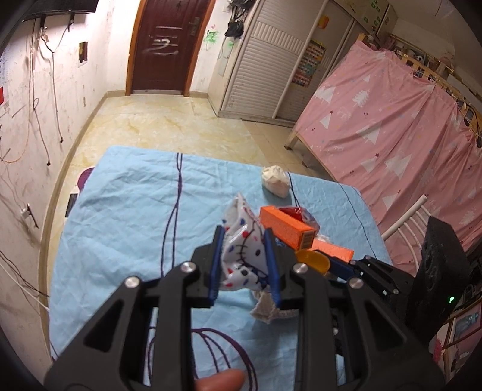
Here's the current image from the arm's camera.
Is the orange box at (298, 235) supposed to come closer to the camera or go farther from the camera to get to the white cartoon-print wrapper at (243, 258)? Answer in JSON.

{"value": "closer"}

Seen from the camera, does the white cartoon-print wrapper appear farther or closer than the blue cloth at (119, 227)? Answer in JSON.

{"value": "closer"}

The orange box at (298, 235) is fixed in place; which horizontal direction should the blue cloth at (119, 227) be shifted to reach it? Answer in JSON.

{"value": "right"}

Which way must the white cartoon-print wrapper move to reach the blue cloth at (119, 227), left or right? Answer in JSON.

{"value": "left"}

Hey, can you tell me if the orange box at (298, 235) is wider than 0.07m? Answer in JSON.

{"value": false}

